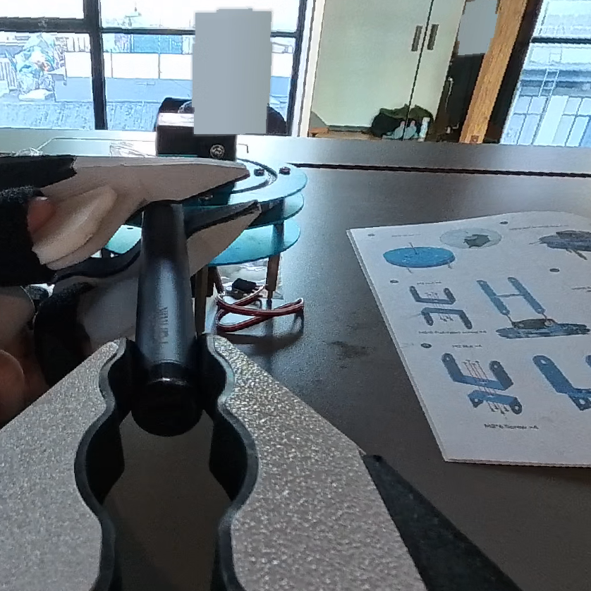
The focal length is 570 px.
Depth to the spot at column 149, row 17, please. (Unit: inches)
Answer: About 135.9 inches
I wonder if the spot at column 475, row 411 is further away from the camera than the spot at column 137, row 351. Reply YES or NO.
Answer: YES
Does the camera see the spot at column 405, row 78 at a greater distance than the spot at column 545, row 298? Reply YES or NO.
Answer: YES
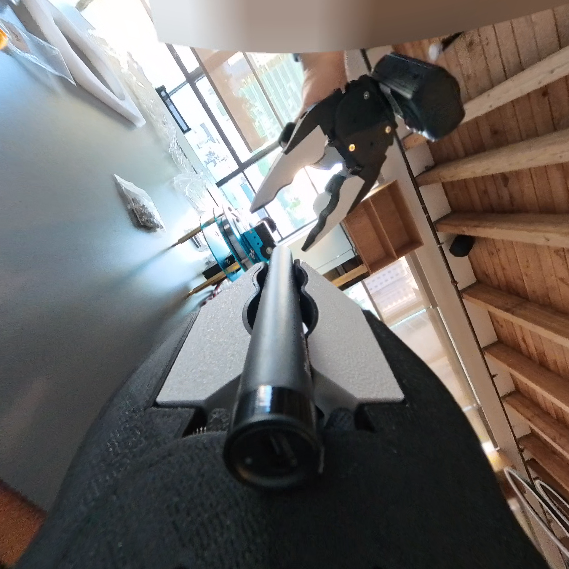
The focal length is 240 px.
Depth to the spot at column 438, row 288, please. (Unit: inches)
Answer: About 147.4 inches
I wonder if the spot at column 480, row 431 is further away from the camera than the spot at column 72, row 522. Reply YES or NO.
Answer: YES
Does the camera see the spot at column 94, row 268 at a greater distance than the spot at column 239, row 153? Reply YES or NO.
Answer: NO
